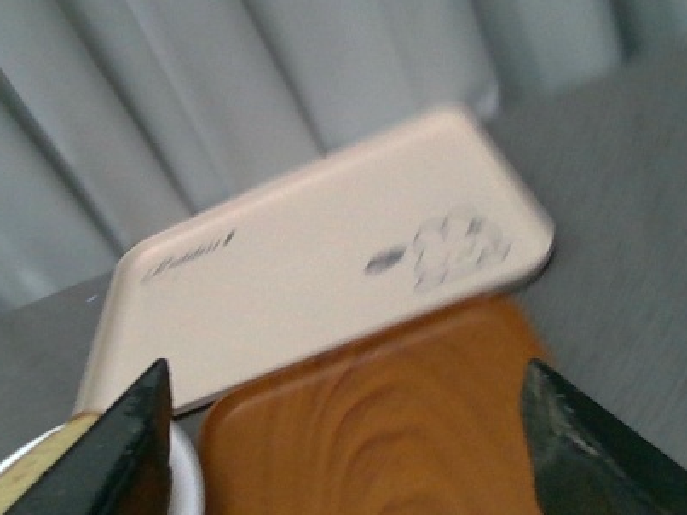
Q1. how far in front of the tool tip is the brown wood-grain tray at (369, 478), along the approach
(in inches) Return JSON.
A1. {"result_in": 6.9}

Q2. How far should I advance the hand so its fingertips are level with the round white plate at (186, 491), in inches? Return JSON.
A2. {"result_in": 7.0}

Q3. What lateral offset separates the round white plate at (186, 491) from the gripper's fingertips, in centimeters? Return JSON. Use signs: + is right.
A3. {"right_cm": -6.0}

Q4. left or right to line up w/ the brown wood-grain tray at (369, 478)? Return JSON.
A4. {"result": "right"}

